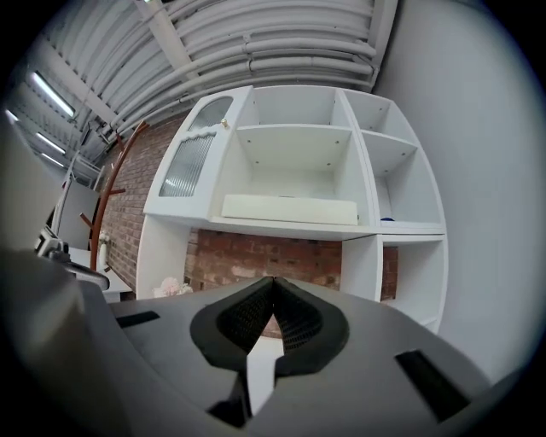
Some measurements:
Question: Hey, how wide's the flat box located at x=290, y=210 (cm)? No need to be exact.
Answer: 6 centimeters

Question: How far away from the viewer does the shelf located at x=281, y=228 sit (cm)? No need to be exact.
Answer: 28 centimeters

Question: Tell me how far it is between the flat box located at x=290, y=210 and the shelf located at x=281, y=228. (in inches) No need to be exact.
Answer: 2 inches

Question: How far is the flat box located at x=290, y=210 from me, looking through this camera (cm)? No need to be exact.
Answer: 28 centimeters

